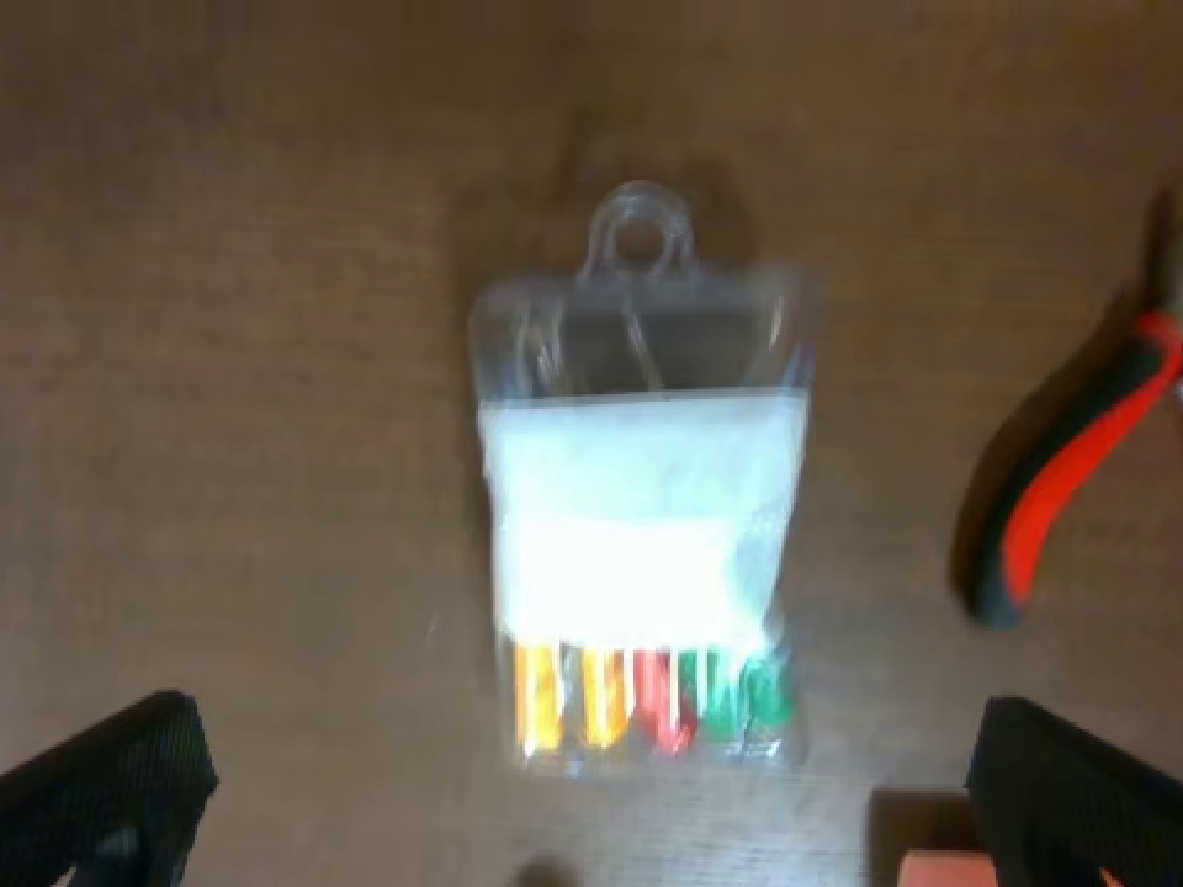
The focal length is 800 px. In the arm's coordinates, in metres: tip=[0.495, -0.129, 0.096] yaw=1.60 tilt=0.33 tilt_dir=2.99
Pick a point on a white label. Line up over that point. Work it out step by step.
White label: at (644, 533)
Going straight down, the gripper lands at: (561, 578)
Error right in the image ≈ 0.016 m
Error up in the image ≈ 0.011 m
Image right, in the arm's axes = (cos(yaw), sin(yaw)) = (cos(1.60), sin(1.60)) = (-0.029, 1.000)
Image up, in the arm's axes = (-sin(yaw), cos(yaw)) = (-1.000, -0.029)
Move = error right * image right + error up * image up = 0.016 * (-0.029, 1.000) + 0.011 * (-1.000, -0.029) = (-0.011, 0.016) m
Target = tip + move = (0.495, -0.129) + (-0.011, 0.016) = (0.484, -0.113) m
Length of the move = sqrt((-0.011)^2 + 0.016^2) = 0.019 m
Lined up before the move (within 0.02 m)? 0.019 < 0.02, so yes
